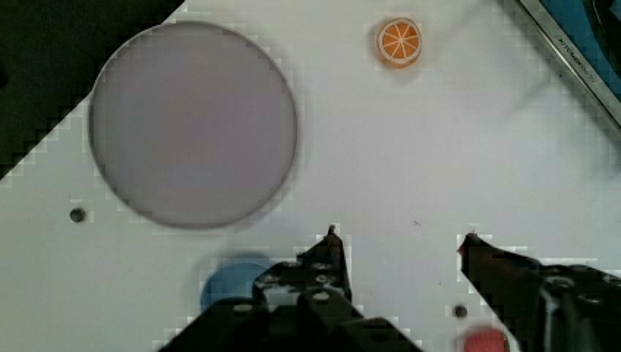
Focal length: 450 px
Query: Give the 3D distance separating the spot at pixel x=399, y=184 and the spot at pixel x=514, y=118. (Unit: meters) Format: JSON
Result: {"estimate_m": 0.16}
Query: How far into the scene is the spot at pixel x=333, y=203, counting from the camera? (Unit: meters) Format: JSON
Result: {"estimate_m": 0.54}
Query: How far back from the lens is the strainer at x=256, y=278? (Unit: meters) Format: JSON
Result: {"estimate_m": null}
